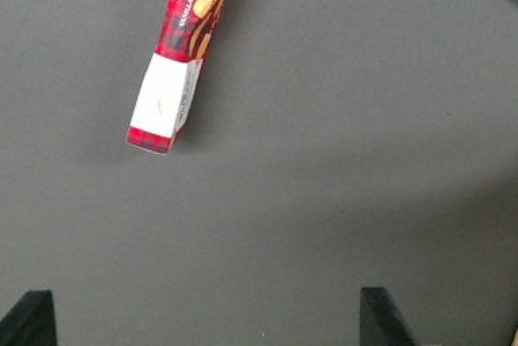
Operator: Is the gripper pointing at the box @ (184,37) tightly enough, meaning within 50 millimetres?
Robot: No.
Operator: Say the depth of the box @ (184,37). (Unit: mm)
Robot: Approximately 477 millimetres.
